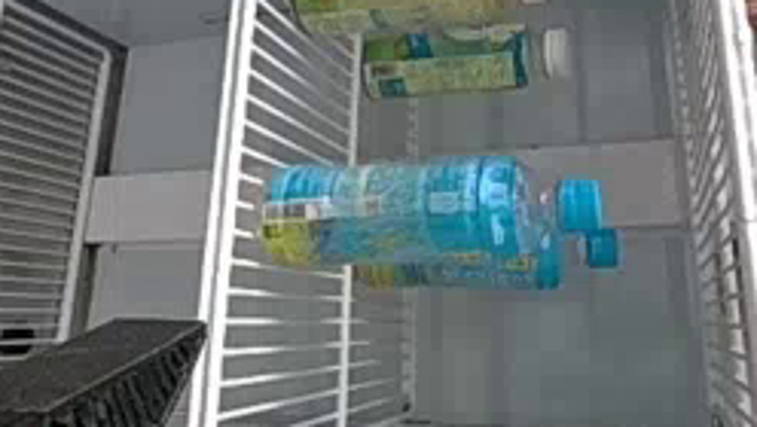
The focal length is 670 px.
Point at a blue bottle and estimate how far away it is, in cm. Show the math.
Location: (380, 215)
Opposite edges: (263, 217), (598, 202)
Apparent span = sqrt((598 - 263)**2 + (217 - 202)**2) = 335 px
True span ~ 20.1 cm
Distance = focal length * true span / apparent span = 670 * 20.1 / 335 = 40.2 cm
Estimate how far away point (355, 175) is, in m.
0.404
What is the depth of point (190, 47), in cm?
89.9
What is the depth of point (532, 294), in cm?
66.4
